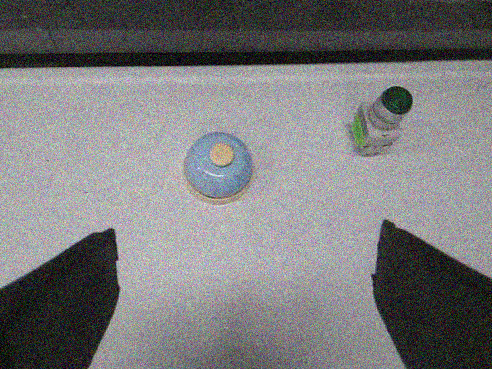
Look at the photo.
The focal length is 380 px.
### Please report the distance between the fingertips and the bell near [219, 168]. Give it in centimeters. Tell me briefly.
About 18.6 centimeters straight-line.

